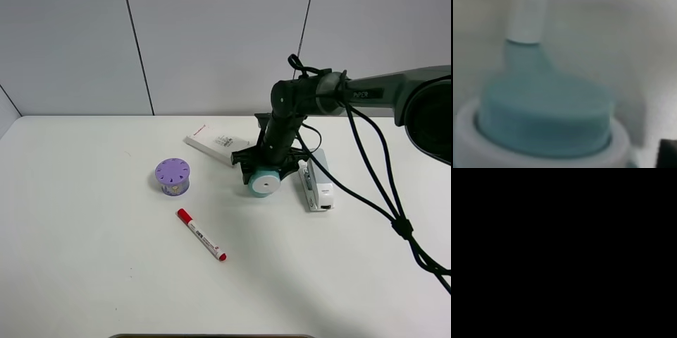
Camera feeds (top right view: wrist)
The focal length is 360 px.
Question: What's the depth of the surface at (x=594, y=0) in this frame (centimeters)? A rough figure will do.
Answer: approx. 12 centimeters

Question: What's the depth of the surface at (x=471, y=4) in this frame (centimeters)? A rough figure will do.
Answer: approx. 12 centimeters

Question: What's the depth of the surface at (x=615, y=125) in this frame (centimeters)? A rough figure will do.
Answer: approx. 13 centimeters

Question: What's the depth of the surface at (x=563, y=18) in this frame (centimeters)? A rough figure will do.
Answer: approx. 12 centimeters

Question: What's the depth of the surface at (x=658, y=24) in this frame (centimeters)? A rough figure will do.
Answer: approx. 12 centimeters

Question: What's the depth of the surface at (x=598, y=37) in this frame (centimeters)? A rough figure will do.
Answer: approx. 13 centimeters

